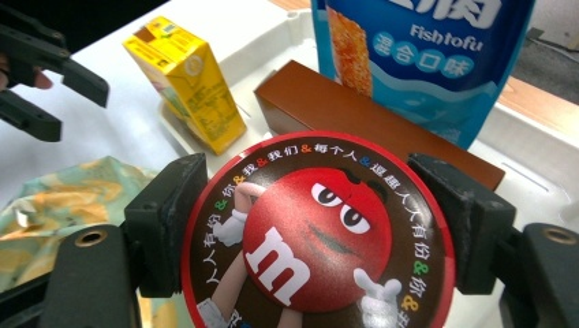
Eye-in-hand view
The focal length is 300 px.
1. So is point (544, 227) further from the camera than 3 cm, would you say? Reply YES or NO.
YES.
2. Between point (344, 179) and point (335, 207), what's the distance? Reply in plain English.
Somewhere around 0.8 cm.
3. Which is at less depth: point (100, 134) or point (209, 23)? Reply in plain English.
That's point (100, 134).
